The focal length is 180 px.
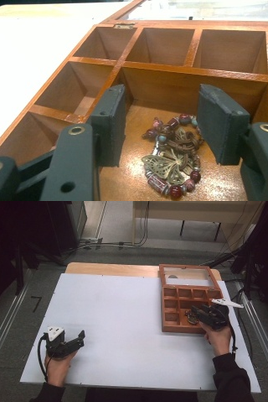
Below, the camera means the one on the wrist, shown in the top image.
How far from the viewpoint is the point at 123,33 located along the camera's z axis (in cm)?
21.6

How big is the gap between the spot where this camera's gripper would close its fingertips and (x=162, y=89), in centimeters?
6.4

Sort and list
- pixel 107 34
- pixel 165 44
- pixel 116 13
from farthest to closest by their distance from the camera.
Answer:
pixel 116 13 → pixel 107 34 → pixel 165 44

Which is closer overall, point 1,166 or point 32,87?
point 1,166

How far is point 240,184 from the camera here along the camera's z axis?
0.435 feet

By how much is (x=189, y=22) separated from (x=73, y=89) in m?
0.148

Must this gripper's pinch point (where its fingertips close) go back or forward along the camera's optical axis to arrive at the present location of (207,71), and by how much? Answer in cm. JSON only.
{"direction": "forward", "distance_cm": 3.2}

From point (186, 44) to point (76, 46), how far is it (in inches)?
4.77

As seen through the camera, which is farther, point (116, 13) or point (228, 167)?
point (116, 13)

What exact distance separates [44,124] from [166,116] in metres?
0.116

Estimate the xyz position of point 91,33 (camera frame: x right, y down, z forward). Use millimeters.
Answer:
(-50, -80, 219)

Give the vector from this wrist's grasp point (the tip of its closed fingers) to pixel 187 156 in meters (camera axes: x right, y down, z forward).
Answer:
(0.026, 0.040, 0.037)

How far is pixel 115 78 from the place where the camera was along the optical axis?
16.4 cm

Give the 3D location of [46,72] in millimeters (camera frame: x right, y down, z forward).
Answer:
(-128, -42, 279)

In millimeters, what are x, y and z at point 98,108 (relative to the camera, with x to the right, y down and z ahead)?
(-16, 4, 82)

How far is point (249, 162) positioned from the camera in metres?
0.068

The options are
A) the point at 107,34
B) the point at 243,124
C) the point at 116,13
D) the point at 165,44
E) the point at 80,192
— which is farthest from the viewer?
the point at 116,13

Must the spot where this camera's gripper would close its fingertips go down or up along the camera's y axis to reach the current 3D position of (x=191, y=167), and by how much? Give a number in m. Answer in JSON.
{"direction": "down", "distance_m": 0.049}

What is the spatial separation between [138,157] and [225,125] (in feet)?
0.348

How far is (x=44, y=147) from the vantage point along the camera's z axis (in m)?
0.185

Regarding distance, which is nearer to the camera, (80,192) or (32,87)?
(80,192)

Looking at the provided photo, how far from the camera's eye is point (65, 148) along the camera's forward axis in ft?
0.210

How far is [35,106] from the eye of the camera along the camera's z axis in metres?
0.164

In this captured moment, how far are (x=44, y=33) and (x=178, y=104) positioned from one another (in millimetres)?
309

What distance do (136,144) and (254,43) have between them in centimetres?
14.9

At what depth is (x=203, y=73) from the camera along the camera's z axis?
0.142m

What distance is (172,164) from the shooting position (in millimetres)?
148
